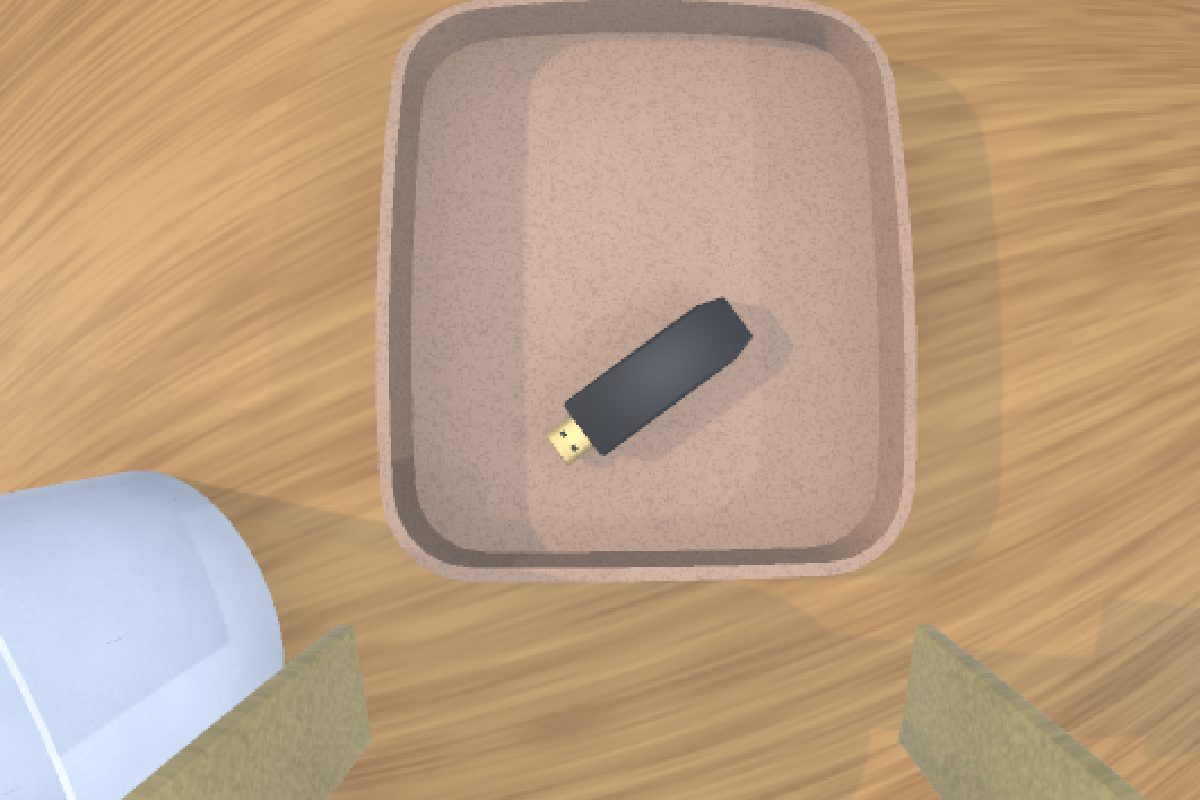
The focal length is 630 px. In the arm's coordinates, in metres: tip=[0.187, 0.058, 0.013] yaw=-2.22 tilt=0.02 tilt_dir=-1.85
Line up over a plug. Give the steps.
Plug: at (651, 380)
Going straight down, the gripper lands at: (632, 616)
Error right in the image ≈ 0.004 m
Error up in the image ≈ 0.053 m
Image right, in the arm's axes = (cos(yaw), sin(yaw)) = (cos(-2.22), sin(-2.22)) = (-0.605, -0.797)
Image up, in the arm's axes = (-sin(yaw), cos(yaw)) = (0.797, -0.605)
Move = error right × image right + error up × image up = 0.004 × (-0.605, -0.797) + 0.053 × (0.797, -0.605) = (0.040, -0.035) m
Target = tip + move = (0.187, 0.058) + (0.040, -0.035) = (0.227, 0.023) m
Length of the move = √(0.040² + (-0.035)²) = 0.053 m
Lined up before moving (within 0.02 m)? 0.053 ≥ 0.02, so no
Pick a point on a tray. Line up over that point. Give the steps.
Tray: at (604, 240)
Going straight down, the gripper lands at: (632, 616)
Error right in the image ≈ -0.006 m
Error up in the image ≈ 0.084 m
Image right, in the arm's axes = (cos(yaw), sin(yaw)) = (cos(-2.22), sin(-2.22)) = (-0.605, -0.797)
Image up, in the arm's axes = (-sin(yaw), cos(yaw)) = (0.797, -0.605)
Move = error right × image right + error up × image up = -0.006 × (-0.605, -0.797) + 0.084 × (0.797, -0.605) = (0.071, -0.046) m
Target = tip + move = (0.187, 0.058) + (0.071, -0.046) = (0.258, 0.012) m
Length of the move = √(0.071² + (-0.046)²) = 0.085 m
Lined up before moving (within 0.02 m)? 0.085 ≥ 0.02, so no
